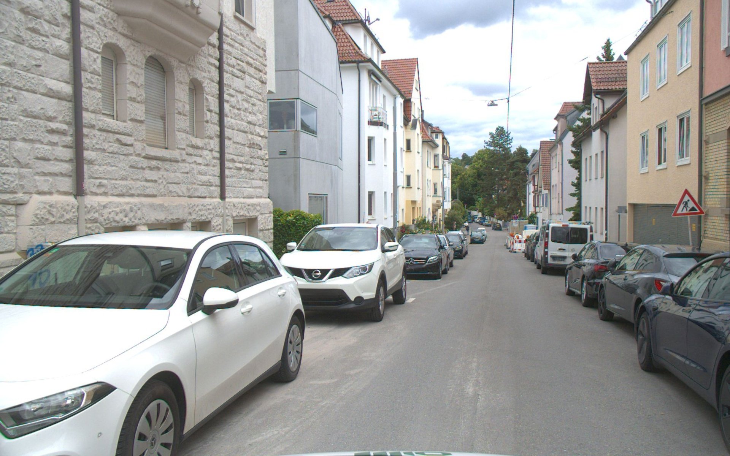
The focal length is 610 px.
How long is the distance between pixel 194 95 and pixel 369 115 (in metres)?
25.3

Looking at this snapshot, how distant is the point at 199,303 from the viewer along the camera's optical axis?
4.12m

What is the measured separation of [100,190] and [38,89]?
67.6 inches

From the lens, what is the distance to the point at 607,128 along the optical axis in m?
31.5

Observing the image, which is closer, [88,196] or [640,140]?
[88,196]

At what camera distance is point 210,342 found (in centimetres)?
398

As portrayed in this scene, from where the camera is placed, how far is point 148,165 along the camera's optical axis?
1029 cm

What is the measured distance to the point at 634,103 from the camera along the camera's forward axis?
26.0 metres

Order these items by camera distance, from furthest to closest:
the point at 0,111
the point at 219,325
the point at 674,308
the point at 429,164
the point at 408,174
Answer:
the point at 429,164 → the point at 408,174 → the point at 0,111 → the point at 674,308 → the point at 219,325

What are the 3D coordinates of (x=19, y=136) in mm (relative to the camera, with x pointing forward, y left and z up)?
(7442, 4264, 1015)

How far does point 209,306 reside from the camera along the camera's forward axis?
13.2 feet

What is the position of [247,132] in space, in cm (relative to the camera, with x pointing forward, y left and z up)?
(1437, 290, 205)

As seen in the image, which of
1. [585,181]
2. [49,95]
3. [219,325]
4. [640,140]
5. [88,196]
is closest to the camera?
[219,325]

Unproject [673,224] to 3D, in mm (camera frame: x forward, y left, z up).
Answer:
(21096, -10384, 15)

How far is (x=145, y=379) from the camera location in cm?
319

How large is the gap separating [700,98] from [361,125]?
69.7 feet

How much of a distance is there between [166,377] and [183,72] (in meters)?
9.11

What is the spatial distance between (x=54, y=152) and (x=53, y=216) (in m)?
0.81

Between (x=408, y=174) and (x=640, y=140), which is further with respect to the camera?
(x=408, y=174)

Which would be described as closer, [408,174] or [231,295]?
[231,295]

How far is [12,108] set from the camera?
7.38m

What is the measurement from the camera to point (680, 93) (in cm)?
1942

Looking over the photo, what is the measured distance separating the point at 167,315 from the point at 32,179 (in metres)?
5.11
